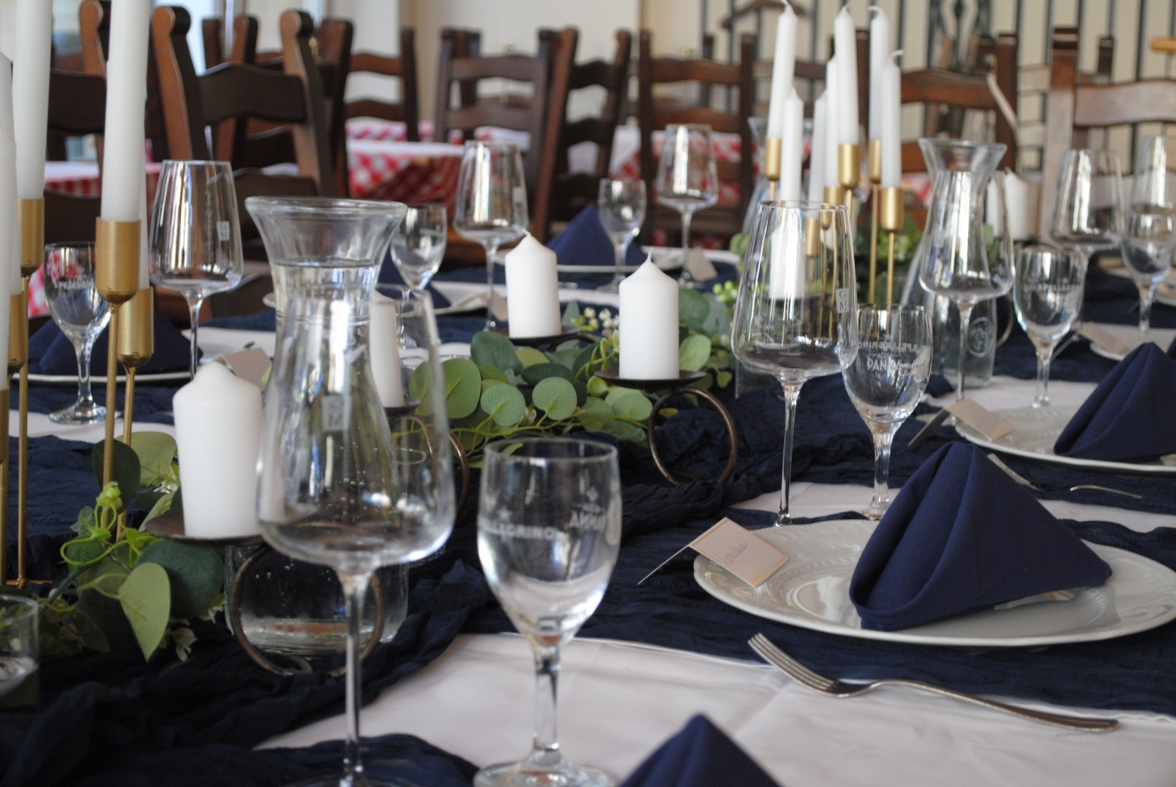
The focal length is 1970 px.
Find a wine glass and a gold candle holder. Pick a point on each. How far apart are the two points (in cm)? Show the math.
Wine glass: at (795, 305), depth ≈ 142.9 cm
Gold candle holder: at (115, 295), depth ≈ 121.6 cm
Gap in the image plane ≈ 44.2 cm
Depth gap = 142.9 - 121.6 = 21.3 cm
Straight-line distance = √(gap in the image plane² + depth gap²) = √(44.2² + 21.3²) = 49.1 cm
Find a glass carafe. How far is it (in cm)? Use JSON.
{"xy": [956, 232], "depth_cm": 182.9}
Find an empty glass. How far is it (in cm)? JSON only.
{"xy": [195, 234], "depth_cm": 169.1}
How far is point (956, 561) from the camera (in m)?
1.228
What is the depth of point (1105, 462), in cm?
162.5
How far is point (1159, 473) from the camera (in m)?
1.618
